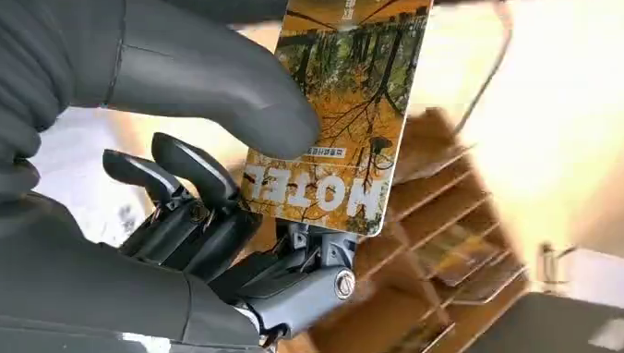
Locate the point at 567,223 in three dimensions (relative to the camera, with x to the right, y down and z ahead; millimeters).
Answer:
(422, 77, 649)

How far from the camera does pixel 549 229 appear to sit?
2.035 ft

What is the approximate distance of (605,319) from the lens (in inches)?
18.95

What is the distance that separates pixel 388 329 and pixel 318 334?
55 millimetres

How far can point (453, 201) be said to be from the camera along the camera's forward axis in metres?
0.340

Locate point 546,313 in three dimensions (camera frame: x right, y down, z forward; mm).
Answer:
(318, 186, 527)

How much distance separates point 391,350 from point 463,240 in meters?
0.110

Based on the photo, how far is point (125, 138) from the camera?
0.267 metres

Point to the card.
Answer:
(343, 100)

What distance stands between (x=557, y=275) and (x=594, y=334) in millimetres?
162

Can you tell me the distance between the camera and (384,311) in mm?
307

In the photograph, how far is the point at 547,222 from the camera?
612 mm

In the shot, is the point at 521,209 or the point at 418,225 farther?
the point at 521,209

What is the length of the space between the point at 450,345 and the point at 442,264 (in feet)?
0.195

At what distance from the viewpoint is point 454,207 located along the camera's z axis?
0.333 metres

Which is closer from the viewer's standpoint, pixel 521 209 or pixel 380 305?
pixel 380 305

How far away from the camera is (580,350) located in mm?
438
